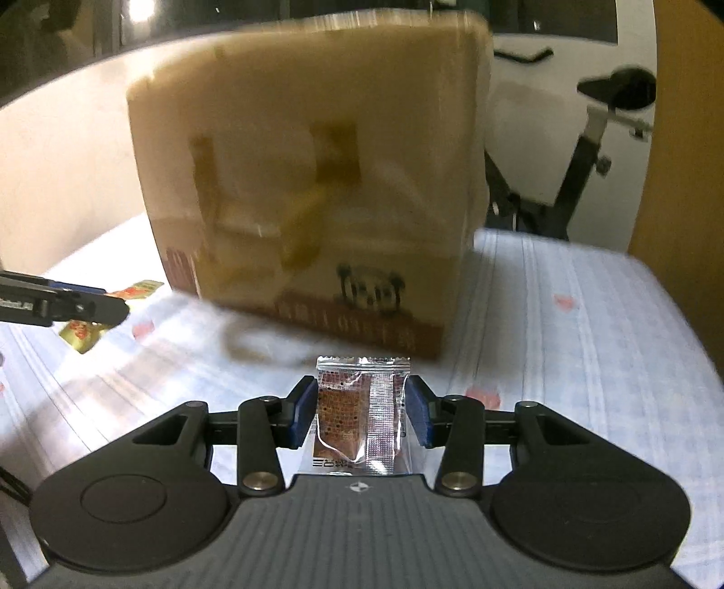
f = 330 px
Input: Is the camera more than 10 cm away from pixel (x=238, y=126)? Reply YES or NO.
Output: YES
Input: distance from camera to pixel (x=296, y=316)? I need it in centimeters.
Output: Its depth is about 27.9 cm.
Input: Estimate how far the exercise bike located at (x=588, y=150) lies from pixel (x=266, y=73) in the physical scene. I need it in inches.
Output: I'd say 33.8 in.
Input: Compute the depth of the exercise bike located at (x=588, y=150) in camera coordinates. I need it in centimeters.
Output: The camera is 67.0 cm from the exercise bike located at (x=588, y=150).
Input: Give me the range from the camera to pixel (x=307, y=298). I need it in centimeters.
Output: 26.3 cm.
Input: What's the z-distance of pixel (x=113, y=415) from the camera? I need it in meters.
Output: About 0.188 m.
